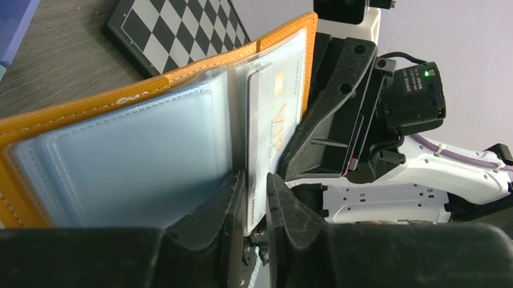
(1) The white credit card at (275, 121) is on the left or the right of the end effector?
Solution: Right.
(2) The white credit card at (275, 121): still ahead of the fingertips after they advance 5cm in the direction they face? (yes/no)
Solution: No.
